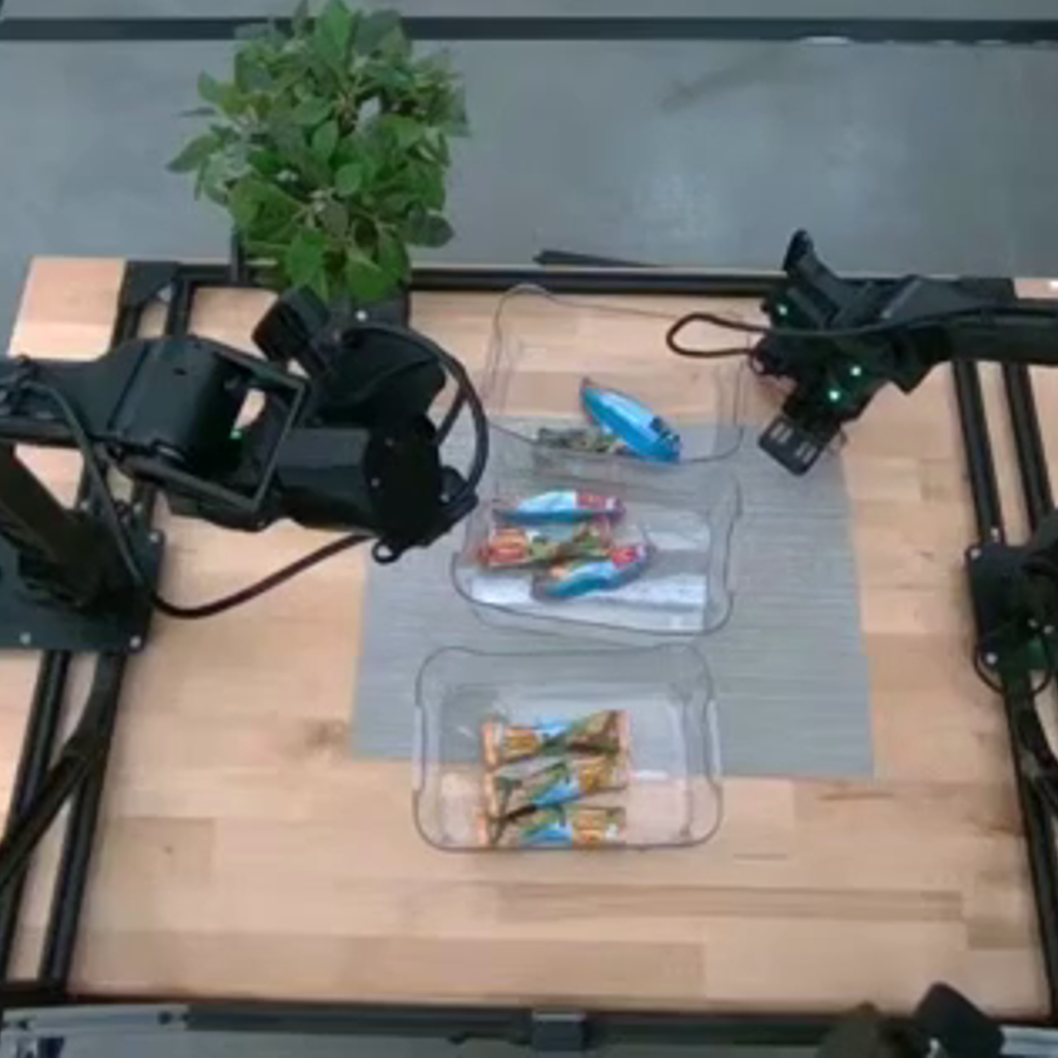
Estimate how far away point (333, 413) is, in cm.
62.9
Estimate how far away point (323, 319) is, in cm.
66.5
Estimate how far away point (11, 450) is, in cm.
74.6
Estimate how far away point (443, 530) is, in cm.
67.0
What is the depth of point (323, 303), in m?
0.673
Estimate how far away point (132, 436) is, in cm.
51.6
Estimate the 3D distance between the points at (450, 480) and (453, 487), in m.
0.005
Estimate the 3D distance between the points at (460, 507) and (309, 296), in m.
0.163
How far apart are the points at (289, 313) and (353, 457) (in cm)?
17.7
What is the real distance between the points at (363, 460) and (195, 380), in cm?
9.3
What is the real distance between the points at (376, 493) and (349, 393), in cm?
10.9
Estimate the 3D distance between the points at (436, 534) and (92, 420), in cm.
22.1
